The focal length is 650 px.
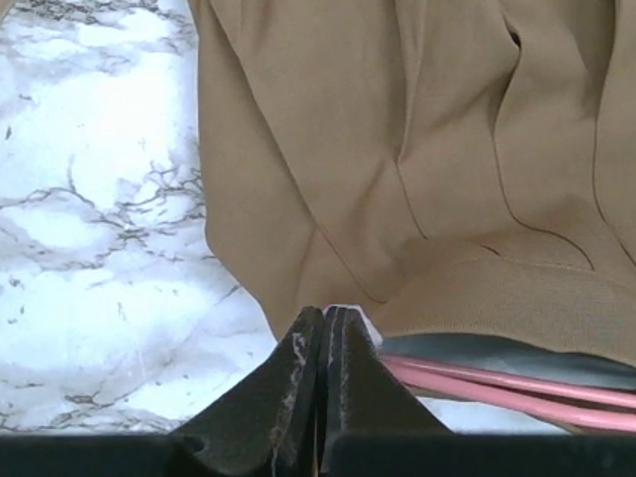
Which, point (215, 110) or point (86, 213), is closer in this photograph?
point (215, 110)

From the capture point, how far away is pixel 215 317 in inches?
13.70

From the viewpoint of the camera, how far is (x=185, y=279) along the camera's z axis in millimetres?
345

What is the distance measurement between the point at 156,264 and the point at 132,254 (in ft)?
0.043

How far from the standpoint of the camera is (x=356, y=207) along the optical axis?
0.300 metres

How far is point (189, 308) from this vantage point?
0.347 metres

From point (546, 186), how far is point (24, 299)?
266mm

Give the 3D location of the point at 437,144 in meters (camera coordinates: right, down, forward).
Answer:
(0.054, -0.042, 0.291)

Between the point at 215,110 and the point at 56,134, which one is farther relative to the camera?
the point at 56,134

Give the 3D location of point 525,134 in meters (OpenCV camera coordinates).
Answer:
(0.095, -0.048, 0.291)

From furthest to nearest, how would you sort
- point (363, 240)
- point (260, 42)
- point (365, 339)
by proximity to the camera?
point (363, 240) → point (260, 42) → point (365, 339)

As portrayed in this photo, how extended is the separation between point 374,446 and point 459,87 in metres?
0.259

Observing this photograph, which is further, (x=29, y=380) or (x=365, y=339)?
(x=29, y=380)

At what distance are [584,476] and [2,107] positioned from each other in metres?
0.351

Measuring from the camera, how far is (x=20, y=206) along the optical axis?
33.6 centimetres

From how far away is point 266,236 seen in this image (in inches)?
12.45

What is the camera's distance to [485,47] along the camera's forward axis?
26.4 centimetres

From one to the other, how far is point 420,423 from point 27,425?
325mm

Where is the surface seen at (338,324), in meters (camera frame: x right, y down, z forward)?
(0.004, 0.017, 0.128)

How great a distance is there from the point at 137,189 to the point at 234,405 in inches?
10.43

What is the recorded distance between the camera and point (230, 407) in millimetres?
89

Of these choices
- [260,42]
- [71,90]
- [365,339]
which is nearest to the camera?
[365,339]

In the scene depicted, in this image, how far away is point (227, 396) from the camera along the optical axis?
0.093 m
